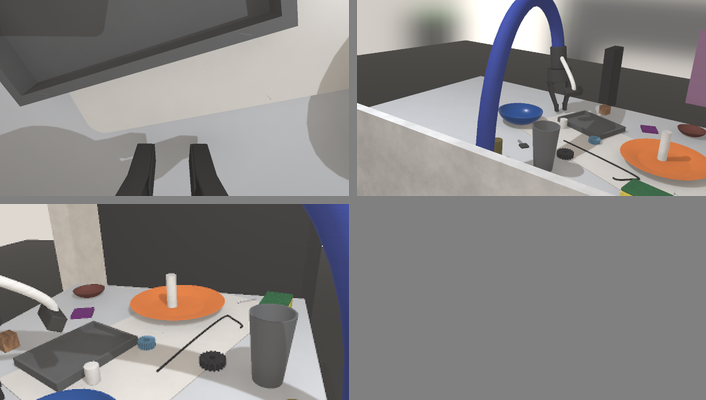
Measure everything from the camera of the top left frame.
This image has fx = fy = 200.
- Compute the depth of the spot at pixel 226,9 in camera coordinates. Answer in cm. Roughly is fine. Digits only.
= 8
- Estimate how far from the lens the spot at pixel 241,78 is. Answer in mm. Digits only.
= 101
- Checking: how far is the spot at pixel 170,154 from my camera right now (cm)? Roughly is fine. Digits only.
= 13
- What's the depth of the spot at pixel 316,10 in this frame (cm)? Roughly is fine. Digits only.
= 8
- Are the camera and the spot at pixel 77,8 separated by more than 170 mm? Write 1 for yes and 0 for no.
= 0
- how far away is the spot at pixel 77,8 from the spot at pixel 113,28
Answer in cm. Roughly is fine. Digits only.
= 2
